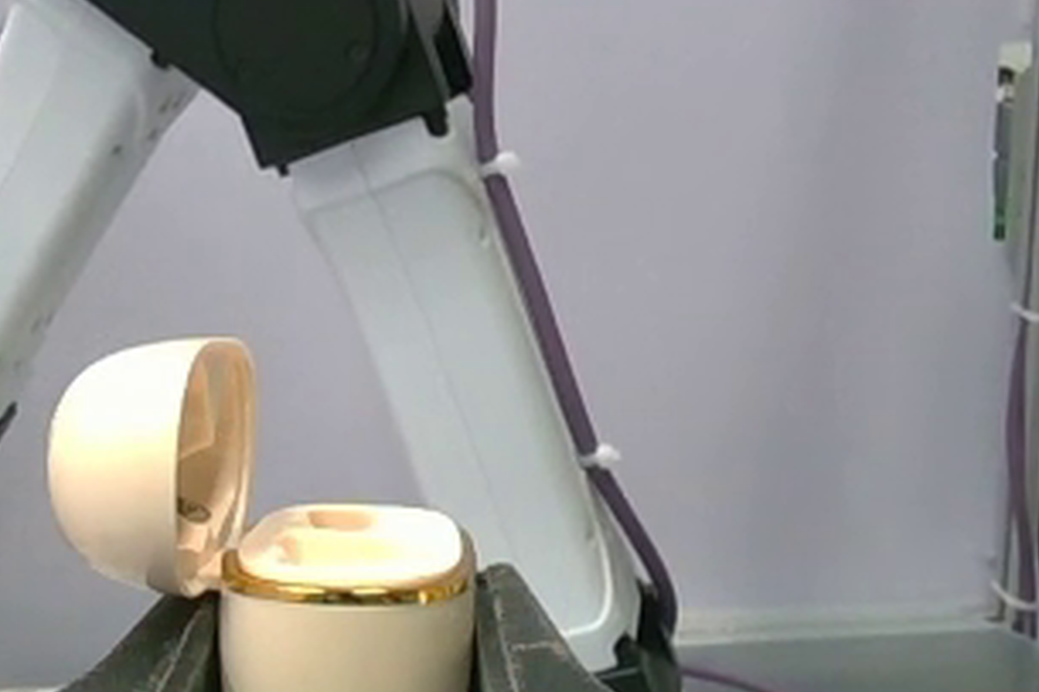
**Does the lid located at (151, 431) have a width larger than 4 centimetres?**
no

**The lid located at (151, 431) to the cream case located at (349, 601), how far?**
2.5 centimetres

